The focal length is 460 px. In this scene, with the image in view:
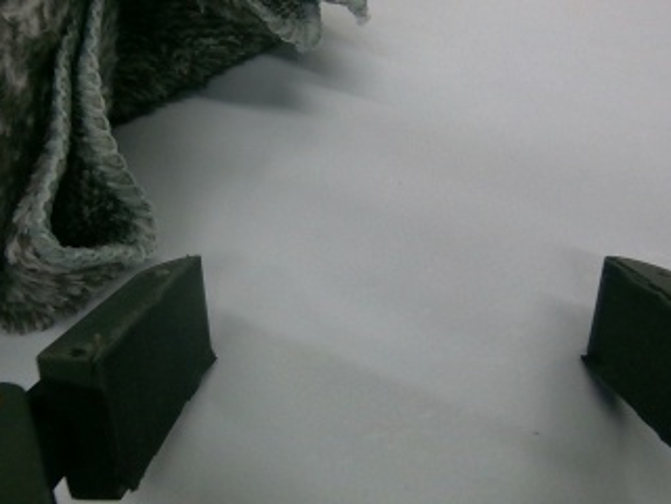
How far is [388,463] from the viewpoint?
86 mm

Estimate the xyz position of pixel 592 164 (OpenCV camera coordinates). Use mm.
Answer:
(67, -23, 115)

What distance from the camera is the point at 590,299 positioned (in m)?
0.098

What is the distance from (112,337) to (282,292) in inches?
1.80

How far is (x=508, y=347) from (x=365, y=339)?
0.099ft

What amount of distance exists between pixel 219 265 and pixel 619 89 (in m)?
0.122

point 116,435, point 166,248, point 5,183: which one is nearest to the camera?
point 116,435

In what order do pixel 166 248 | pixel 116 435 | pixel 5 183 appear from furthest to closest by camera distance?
pixel 166 248 > pixel 5 183 > pixel 116 435

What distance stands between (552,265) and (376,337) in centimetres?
4.4

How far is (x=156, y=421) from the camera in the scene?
2.86 inches

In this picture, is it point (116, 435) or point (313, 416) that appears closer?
point (116, 435)

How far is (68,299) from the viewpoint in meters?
0.102

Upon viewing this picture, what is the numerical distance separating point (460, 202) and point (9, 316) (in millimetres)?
104

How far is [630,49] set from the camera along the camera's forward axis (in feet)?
0.440

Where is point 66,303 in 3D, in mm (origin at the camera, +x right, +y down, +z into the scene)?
(-58, 11, 102)

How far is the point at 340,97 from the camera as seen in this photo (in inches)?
5.24

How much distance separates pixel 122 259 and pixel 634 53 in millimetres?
153

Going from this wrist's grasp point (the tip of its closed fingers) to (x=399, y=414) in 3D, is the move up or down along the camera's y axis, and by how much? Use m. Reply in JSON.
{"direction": "down", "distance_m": 0.026}

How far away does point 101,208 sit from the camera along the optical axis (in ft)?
0.318

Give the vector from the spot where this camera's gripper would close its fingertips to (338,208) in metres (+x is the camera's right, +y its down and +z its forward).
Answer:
(-0.015, -0.017, 0.003)

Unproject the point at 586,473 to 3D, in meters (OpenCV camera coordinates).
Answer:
(0.047, 0.041, 0.082)

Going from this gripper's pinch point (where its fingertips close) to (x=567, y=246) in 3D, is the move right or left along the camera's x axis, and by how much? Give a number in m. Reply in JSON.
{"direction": "right", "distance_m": 0.039}

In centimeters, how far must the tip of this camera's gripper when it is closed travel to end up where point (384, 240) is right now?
1.0

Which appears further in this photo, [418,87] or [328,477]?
[418,87]

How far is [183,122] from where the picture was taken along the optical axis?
13.2 centimetres

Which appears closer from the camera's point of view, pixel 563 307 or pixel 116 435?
pixel 116 435

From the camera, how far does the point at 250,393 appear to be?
0.094 m
